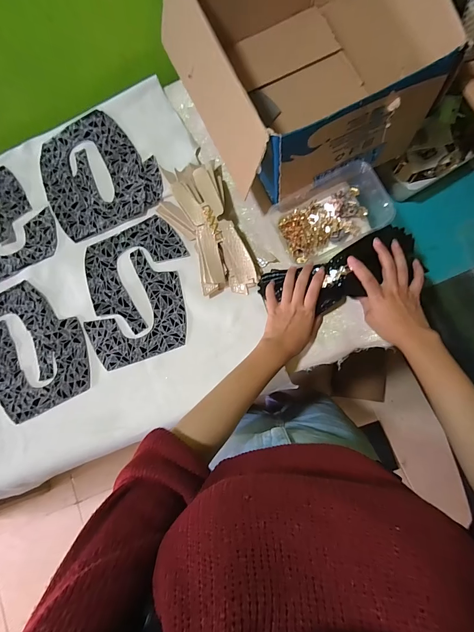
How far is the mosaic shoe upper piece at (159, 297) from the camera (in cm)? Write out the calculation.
Edge pixels: (137, 224), (135, 363)
Real size ≈ 24.8 cm
Size in pixels = √((137 - 135)² + (363 - 224)²) = 139 px
Focal length ≈ 310 px
Distance = focal length · real size / size in pixels = 310 · 24.8 / 139 = 55.3 cm
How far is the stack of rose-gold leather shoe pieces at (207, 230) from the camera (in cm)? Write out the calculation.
Edge pixels: (188, 165), (238, 294)
Real size ≈ 23.6 cm
Size in pixels = √((238 - 188)² + (294 - 165)²) = 138 px
Distance = focal length · real size / size in pixels = 310 · 23.6 / 138 = 53.0 cm
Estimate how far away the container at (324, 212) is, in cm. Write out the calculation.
Edge pixels: (281, 243), (382, 185)
Real size ≈ 19.1 cm
Size in pixels = √((382 - 281)² + (243 - 185)²) = 116 px
Distance = focal length · real size / size in pixels = 310 · 19.1 / 116 = 51.0 cm
